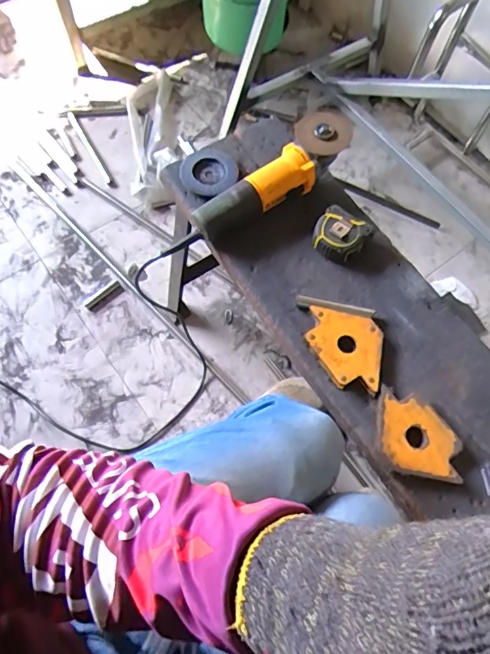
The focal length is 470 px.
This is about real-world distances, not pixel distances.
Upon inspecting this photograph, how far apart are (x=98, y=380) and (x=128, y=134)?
657 mm

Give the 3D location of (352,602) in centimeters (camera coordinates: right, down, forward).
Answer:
(3.4, 8.7, 15.0)

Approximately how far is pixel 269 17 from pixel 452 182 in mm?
676

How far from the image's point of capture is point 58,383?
1029 millimetres

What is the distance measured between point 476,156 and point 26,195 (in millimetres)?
1214

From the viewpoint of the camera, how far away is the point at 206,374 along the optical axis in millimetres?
1054

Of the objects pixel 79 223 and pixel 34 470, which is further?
pixel 79 223

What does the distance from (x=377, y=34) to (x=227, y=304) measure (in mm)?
760

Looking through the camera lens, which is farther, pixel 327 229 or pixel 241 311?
pixel 241 311

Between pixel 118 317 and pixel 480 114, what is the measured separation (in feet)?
3.423

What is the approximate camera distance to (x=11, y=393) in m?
1.008

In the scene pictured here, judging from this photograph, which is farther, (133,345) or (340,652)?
(133,345)

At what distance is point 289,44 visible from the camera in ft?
4.541

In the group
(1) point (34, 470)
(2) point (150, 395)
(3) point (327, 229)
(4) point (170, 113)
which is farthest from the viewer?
(4) point (170, 113)

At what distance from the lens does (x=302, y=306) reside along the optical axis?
70.2cm

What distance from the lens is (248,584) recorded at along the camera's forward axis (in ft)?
0.589

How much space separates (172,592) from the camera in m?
0.204

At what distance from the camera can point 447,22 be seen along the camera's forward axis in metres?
1.020

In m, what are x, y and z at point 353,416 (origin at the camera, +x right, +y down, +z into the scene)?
(0.149, 0.122, 0.653)

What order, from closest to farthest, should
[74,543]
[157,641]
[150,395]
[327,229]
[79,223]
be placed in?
[74,543] → [157,641] → [327,229] → [150,395] → [79,223]

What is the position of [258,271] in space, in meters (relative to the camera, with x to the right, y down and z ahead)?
(0.020, -0.085, 0.733)

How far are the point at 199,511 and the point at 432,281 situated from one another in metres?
1.086

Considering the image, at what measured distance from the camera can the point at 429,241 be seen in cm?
122.8
